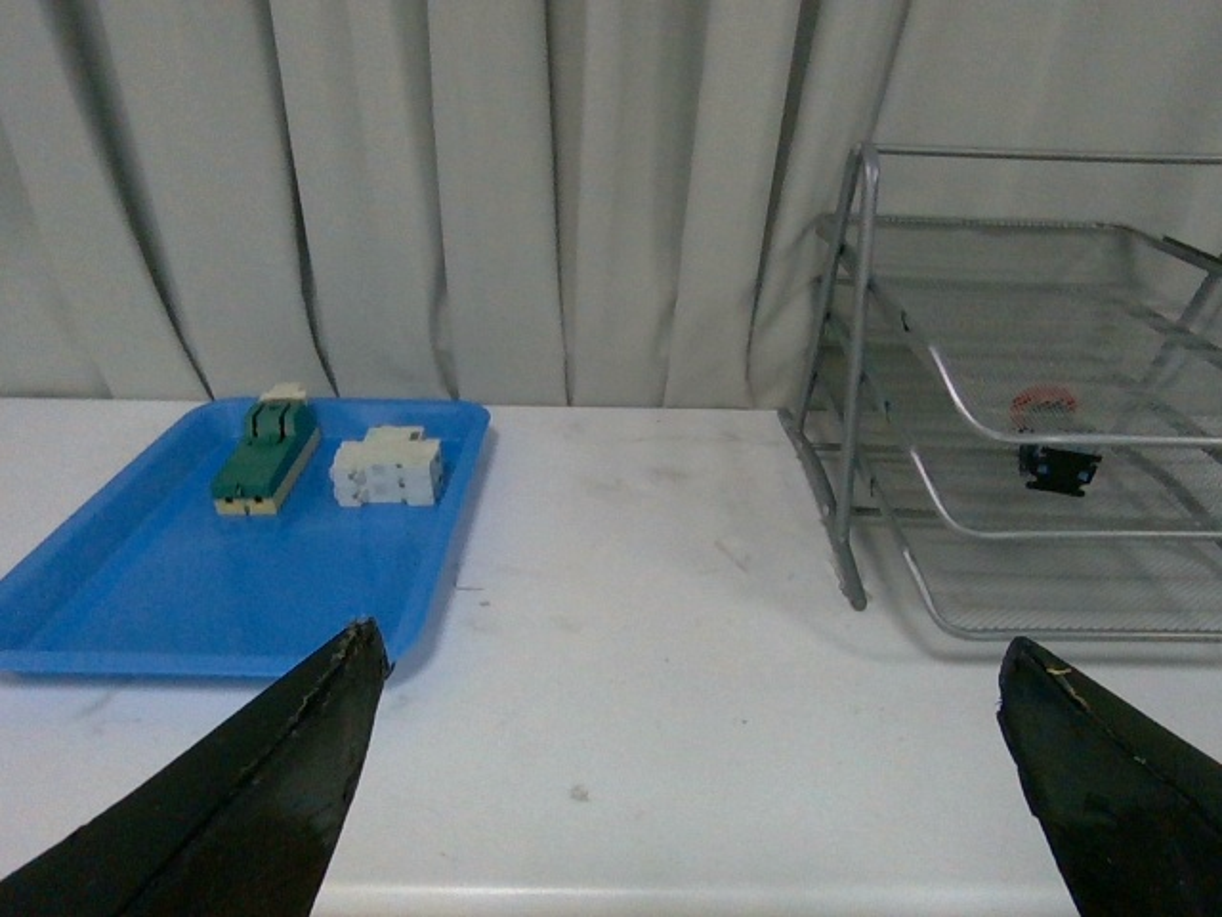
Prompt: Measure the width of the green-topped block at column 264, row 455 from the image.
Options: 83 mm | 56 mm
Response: 56 mm

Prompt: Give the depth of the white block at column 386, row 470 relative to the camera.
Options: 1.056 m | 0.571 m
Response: 0.571 m

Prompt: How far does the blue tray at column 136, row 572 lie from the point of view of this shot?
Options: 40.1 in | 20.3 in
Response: 20.3 in

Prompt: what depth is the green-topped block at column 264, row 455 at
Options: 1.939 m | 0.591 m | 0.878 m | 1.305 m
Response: 0.591 m

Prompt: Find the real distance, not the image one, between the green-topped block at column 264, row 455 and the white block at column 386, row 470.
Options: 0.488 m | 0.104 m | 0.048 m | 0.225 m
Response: 0.104 m

